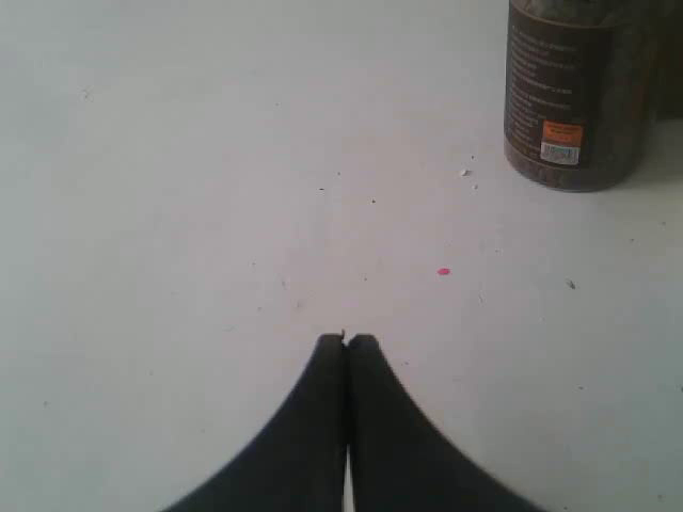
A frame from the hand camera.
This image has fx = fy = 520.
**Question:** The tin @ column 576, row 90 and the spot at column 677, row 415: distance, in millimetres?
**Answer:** About 147 mm apart.

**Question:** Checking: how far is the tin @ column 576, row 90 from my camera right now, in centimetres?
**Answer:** Looks like 24.7 cm.

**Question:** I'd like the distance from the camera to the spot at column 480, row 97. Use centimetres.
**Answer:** The depth is 36.4 cm.

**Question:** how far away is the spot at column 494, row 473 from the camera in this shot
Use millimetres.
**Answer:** Estimated at 214 mm.

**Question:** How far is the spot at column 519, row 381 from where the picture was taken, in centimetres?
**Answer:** Its depth is about 23.6 cm.

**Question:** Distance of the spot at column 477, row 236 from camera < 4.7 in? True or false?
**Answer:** false

